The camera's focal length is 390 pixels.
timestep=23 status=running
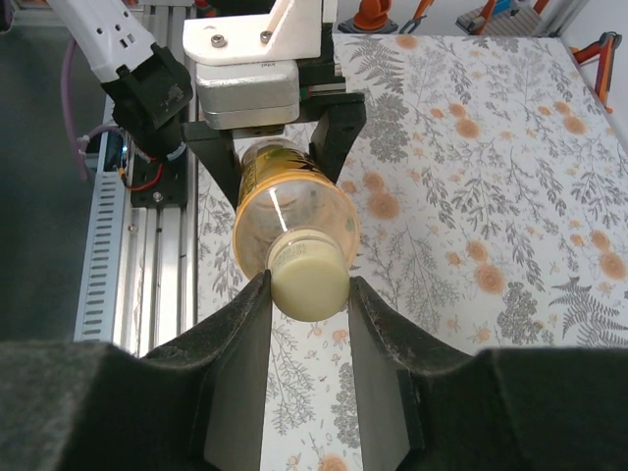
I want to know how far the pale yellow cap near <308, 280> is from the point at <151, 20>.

They're about 70.6 cm apart.

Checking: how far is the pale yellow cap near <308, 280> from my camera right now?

Approximately 14.0 cm.

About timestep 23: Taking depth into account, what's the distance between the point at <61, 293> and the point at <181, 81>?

Roughly 28.2 cm in a straight line.

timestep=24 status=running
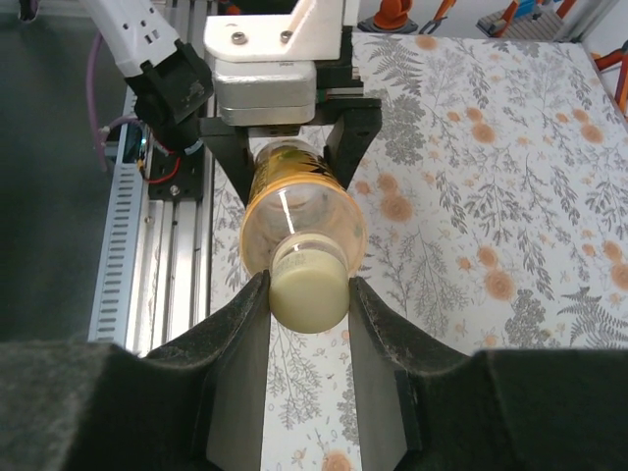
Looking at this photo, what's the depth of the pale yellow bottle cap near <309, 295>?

Somewhere near 13.9 cm.

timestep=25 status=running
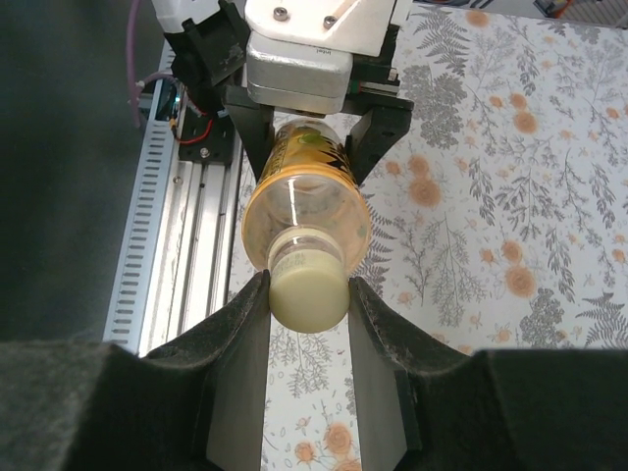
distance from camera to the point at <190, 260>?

Maybe 47.4 cm.

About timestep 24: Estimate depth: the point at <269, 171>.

20.5 cm from the camera.

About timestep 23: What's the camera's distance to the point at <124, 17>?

Roughly 38.6 cm.

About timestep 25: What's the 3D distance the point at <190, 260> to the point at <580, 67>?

It's about 71.3 cm.

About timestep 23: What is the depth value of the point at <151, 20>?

The point at <151, 20> sits about 66.0 cm away.

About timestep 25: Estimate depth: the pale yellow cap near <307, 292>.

I'd say 13.8 cm.

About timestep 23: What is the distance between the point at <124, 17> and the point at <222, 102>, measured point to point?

32.0 cm or so.

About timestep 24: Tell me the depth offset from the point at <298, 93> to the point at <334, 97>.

The point at <334, 97> is farther by 5.6 cm.

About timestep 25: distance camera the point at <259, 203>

17.5 cm from the camera.

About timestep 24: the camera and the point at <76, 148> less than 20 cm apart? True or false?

False

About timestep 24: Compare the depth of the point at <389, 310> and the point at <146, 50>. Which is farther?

My answer is the point at <146, 50>.

